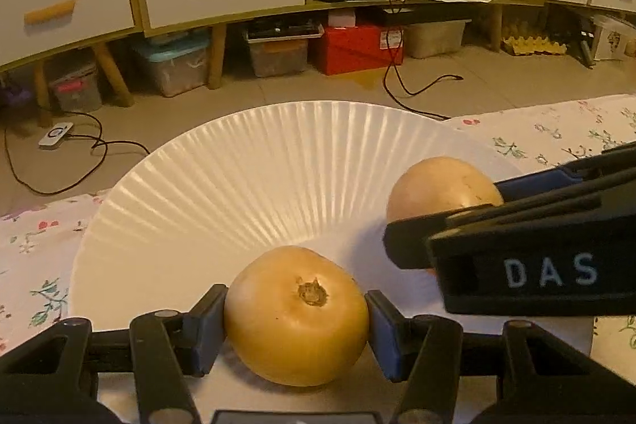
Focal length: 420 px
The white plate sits 22 cm from the camera.
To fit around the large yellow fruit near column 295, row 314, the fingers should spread 5 cm.
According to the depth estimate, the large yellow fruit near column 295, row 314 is 13 cm from the camera.
